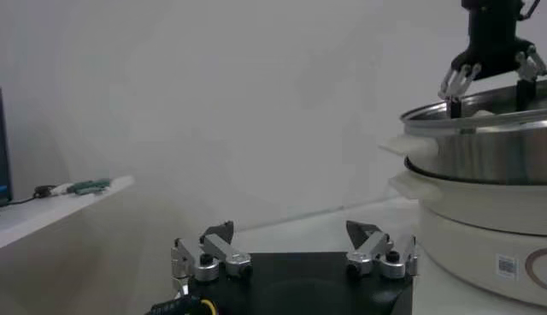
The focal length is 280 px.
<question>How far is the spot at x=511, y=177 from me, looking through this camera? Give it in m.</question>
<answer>0.283 meters</answer>
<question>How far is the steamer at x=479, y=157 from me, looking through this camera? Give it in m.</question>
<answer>0.299 meters</answer>
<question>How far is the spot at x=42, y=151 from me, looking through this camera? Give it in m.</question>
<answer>0.735 meters</answer>
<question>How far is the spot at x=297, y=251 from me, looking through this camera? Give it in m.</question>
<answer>0.552 meters</answer>
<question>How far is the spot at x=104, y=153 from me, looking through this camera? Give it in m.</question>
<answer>0.724 meters</answer>
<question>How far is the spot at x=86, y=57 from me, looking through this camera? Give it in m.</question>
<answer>0.681 meters</answer>
